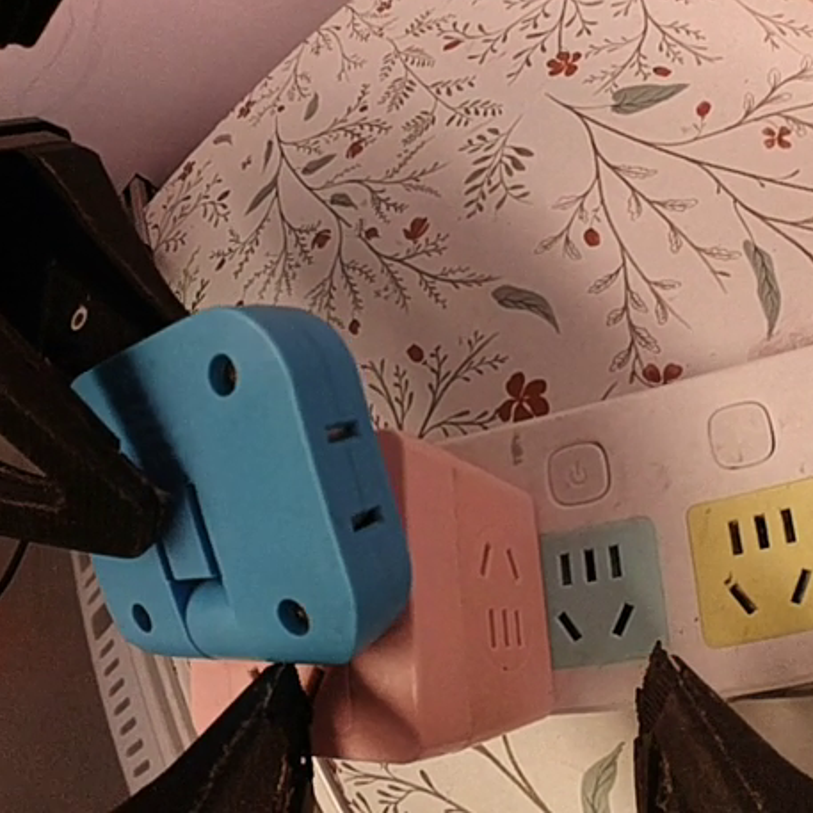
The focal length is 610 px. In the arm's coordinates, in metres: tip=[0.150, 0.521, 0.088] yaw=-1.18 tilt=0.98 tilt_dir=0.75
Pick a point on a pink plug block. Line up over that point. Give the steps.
Pink plug block: at (456, 675)
Going straight down, the gripper lands at: (473, 693)
Gap right in the picture ≈ -0.003 m
Gap up in the picture ≈ 0.003 m
Picture right, in the arm's axes = (cos(yaw), sin(yaw)) = (cos(-1.18), sin(-1.18)) = (0.381, -0.925)
Picture up, in the arm's axes = (-sin(yaw), cos(yaw)) = (0.925, 0.381)
Move = gap right * picture right + gap up * picture up = -0.003 * (0.381, -0.925) + 0.003 * (0.925, 0.381) = (0.002, 0.004) m
New position = tip + move = (0.150, 0.521) + (0.002, 0.004) = (0.152, 0.525) m
Distance to move = sqrt(0.002^2 + 0.004^2) = 0.004 m
Lined up before moving (within 0.02 m)? 0.004 < 0.02, so yes
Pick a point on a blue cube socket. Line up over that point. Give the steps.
Blue cube socket: at (278, 563)
Going straight down, the gripper lands at: (473, 693)
Gap right in the picture ≈ -0.012 m
Gap up in the picture ≈ 0.019 m
Picture right, in the arm's axes = (cos(yaw), sin(yaw)) = (cos(-1.18), sin(-1.18)) = (0.381, -0.925)
Picture up, in the arm's axes = (-sin(yaw), cos(yaw)) = (0.925, 0.381)
Move = gap right * picture right + gap up * picture up = -0.012 * (0.381, -0.925) + 0.019 * (0.925, 0.381) = (0.013, 0.018) m
New position = tip + move = (0.150, 0.521) + (0.013, 0.018) = (0.163, 0.539) m
Distance to move = sqrt(0.013^2 + 0.018^2) = 0.022 m
Lined up before moving (within 0.02 m)? 0.022 >= 0.02, so no
